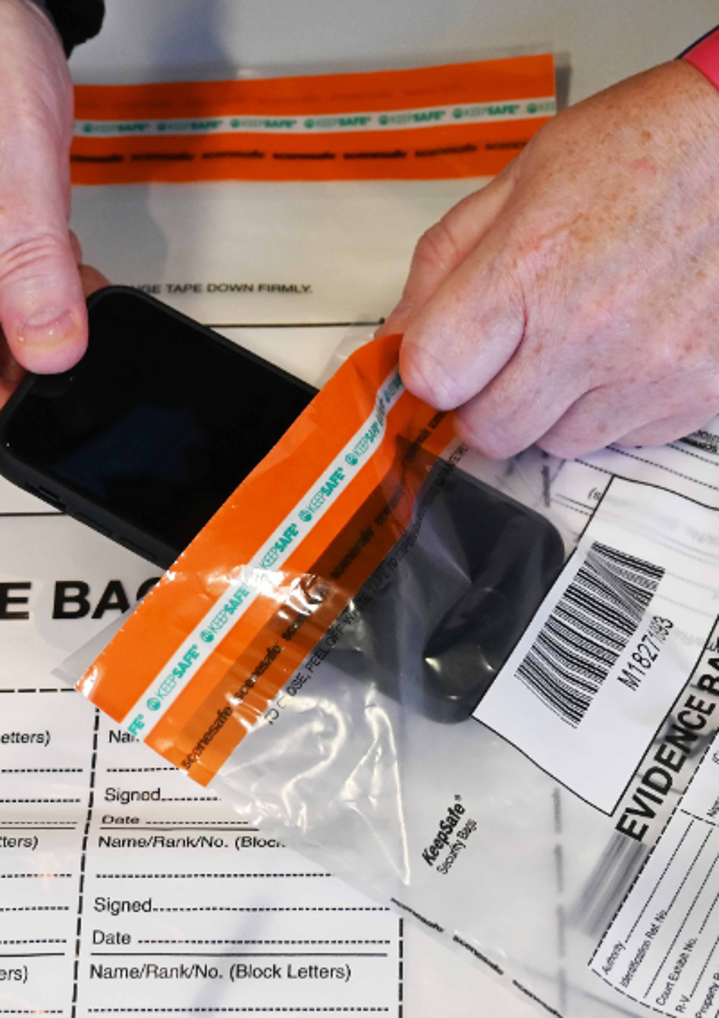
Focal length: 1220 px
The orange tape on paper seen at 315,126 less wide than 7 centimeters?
yes
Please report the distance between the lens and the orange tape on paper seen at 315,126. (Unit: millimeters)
446
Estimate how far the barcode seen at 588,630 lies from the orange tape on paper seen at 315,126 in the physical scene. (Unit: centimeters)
22.0
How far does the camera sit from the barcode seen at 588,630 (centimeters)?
33.5
